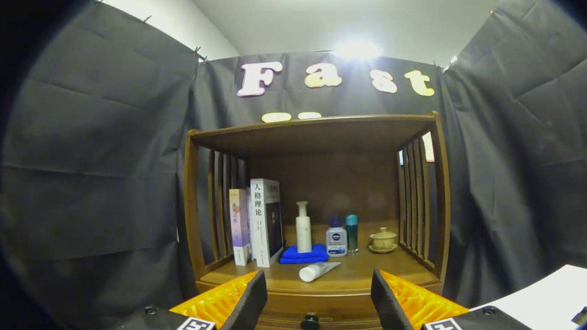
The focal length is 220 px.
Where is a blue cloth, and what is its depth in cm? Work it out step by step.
Position in the image: (317, 256)
Edges: (281, 256), (326, 252)
Span in the image = √((326 - 281)² + (256 - 252)²) = 45 px
Physical span ≈ 12.6 cm
Depth = focal length × physical span / span in the image = 220 × 12.6 / 45 = 61.6 cm
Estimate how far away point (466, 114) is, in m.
1.17
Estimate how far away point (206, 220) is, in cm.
91.7
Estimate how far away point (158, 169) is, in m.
0.82
